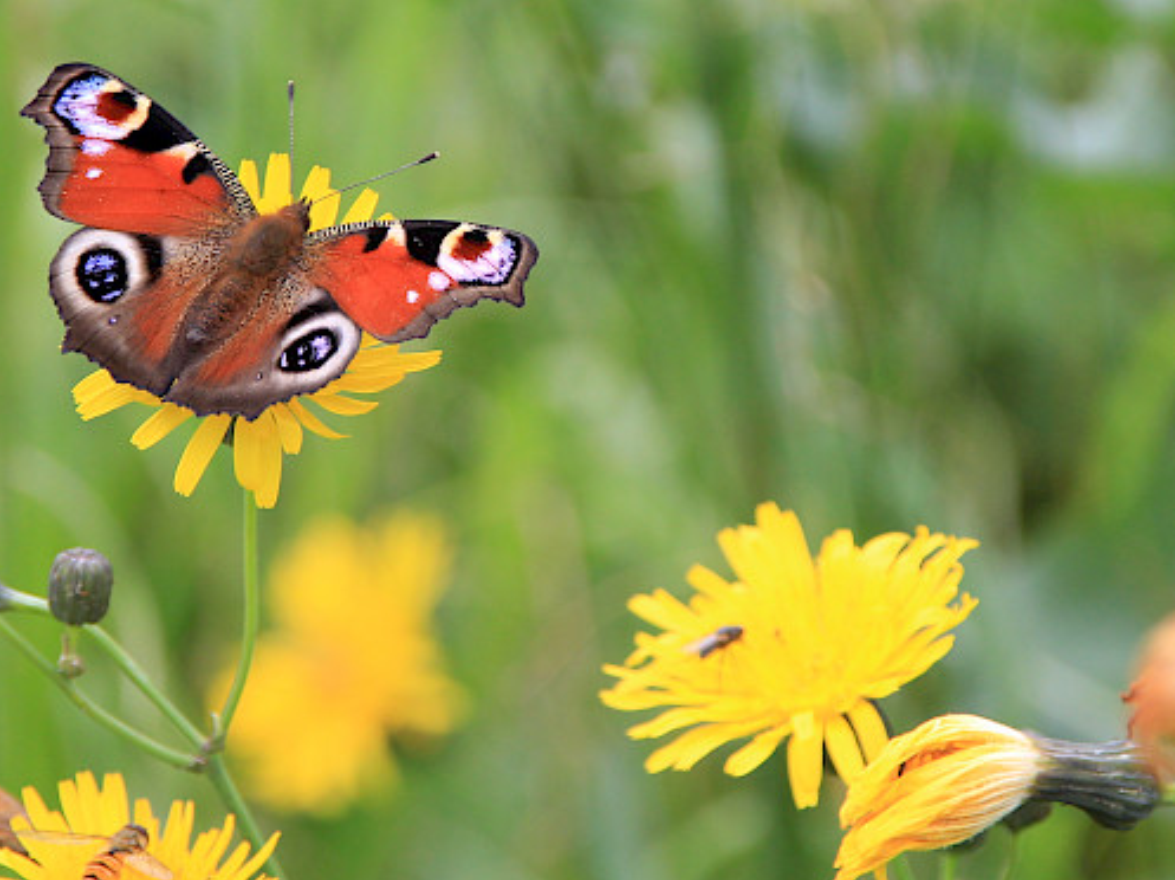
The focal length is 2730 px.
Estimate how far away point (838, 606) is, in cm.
27.7
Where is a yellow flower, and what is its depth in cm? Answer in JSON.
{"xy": [793, 646], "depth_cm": 27.5}
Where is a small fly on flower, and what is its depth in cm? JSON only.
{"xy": [112, 855], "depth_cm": 26.1}
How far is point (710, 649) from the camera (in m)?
0.277
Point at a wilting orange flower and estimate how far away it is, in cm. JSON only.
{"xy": [935, 791], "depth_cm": 26.1}
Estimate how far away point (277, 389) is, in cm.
29.6
